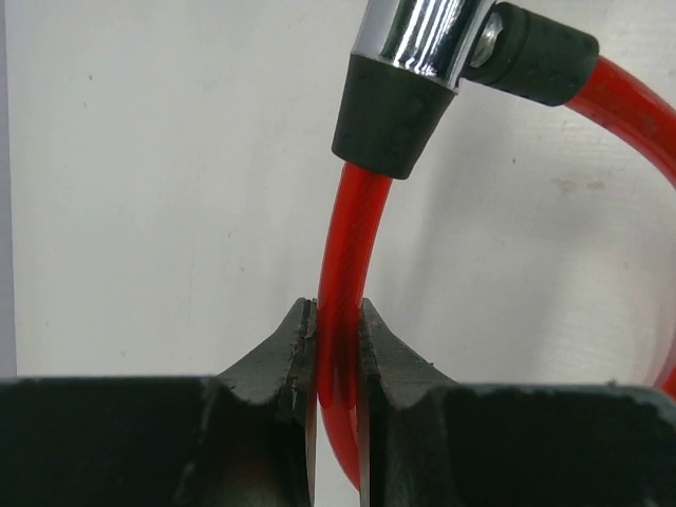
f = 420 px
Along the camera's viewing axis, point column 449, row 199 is 232 mm out.
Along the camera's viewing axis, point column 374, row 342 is 99 mm out.
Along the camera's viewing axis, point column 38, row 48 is 371 mm out.
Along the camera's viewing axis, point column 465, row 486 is 30 mm out.
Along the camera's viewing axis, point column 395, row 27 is 78 mm out.
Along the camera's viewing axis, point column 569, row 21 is 196 mm out.
